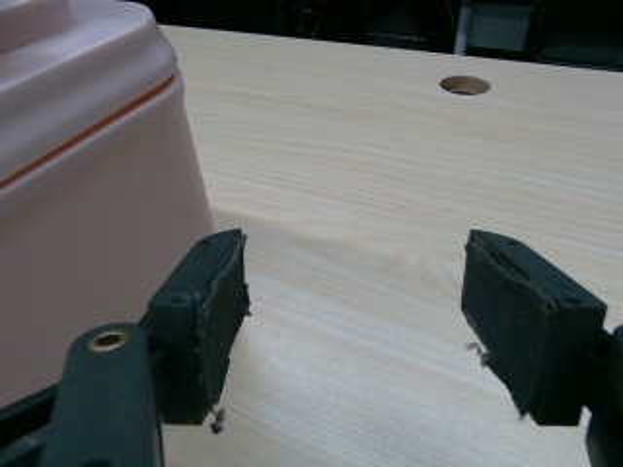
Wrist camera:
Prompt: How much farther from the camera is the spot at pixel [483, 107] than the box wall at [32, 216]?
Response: 28.3cm

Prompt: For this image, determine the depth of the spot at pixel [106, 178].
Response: 12.0cm

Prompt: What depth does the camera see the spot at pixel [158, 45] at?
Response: 13.2cm

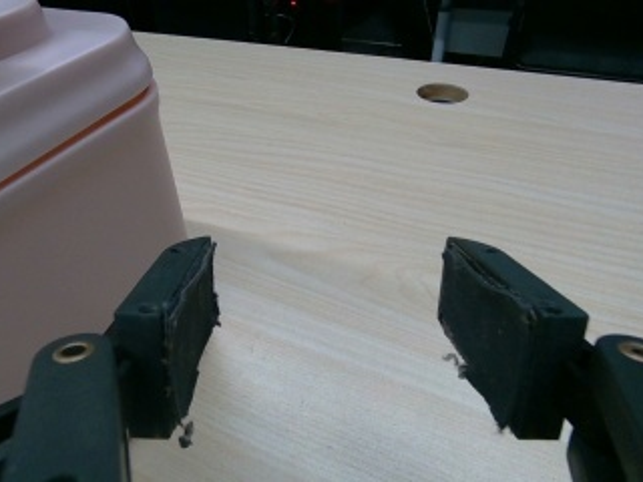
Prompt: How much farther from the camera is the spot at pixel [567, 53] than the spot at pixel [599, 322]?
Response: 85.8cm

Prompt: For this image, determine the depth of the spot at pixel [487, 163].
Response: 34.3cm

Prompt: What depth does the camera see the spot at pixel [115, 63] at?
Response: 12.6cm

